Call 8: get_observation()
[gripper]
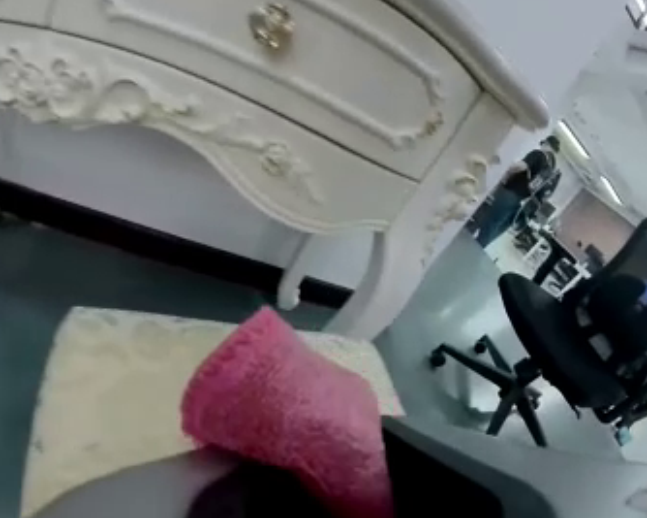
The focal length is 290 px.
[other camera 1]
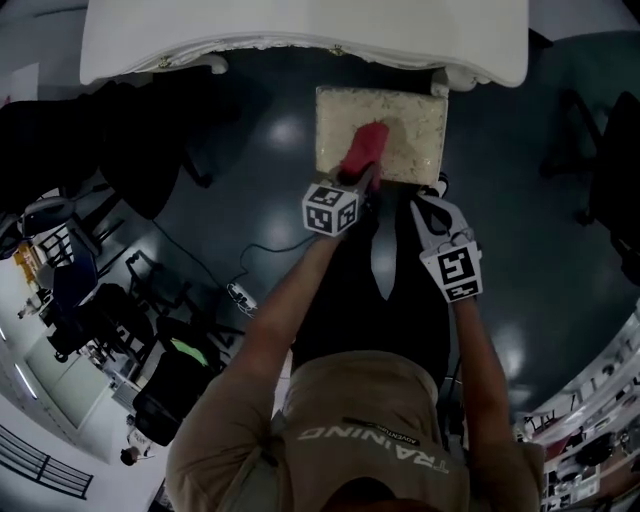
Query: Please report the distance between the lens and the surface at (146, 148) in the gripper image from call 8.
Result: 65.2 cm
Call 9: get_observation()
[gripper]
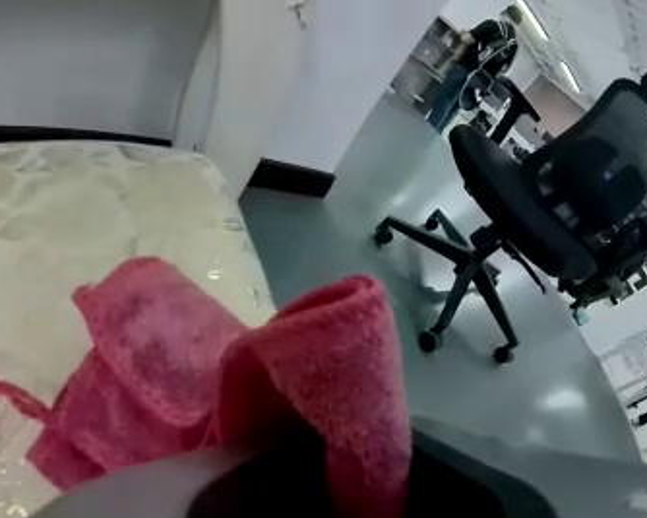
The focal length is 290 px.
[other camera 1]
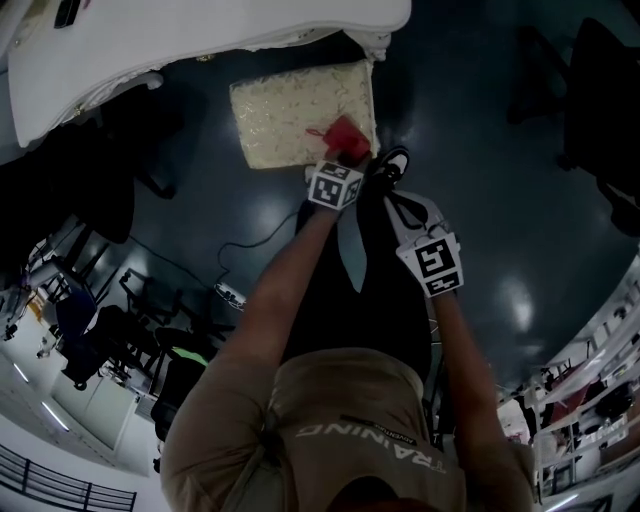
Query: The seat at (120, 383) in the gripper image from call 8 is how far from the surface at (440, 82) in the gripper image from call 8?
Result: 37.4 cm
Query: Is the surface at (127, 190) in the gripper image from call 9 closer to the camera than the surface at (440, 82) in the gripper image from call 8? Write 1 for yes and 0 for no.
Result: 1
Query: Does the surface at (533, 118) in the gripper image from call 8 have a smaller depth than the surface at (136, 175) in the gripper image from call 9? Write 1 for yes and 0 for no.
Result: 0
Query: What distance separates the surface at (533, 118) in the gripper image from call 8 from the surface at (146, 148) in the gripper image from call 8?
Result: 78.0 cm
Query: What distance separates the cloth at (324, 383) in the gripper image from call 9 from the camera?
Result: 6.9 cm
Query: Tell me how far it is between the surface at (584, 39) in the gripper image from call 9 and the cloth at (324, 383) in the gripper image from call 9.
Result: 616.0 cm
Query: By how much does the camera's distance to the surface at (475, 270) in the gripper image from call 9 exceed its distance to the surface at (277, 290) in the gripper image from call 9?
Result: 16.5 cm
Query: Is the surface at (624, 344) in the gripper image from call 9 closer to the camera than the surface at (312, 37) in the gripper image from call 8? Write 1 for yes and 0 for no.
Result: 0
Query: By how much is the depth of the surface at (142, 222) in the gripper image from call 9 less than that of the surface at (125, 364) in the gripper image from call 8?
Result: 6.5 cm
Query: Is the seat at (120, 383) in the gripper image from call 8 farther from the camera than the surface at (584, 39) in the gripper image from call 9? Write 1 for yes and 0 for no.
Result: 0
